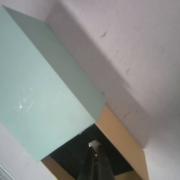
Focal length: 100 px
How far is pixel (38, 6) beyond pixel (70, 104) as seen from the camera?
2.1 centimetres.
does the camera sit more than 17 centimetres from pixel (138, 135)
No.
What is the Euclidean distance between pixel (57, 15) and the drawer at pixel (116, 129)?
10.5 centimetres.
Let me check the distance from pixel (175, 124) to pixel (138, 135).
3.0 centimetres.
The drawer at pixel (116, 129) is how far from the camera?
8.8 centimetres.
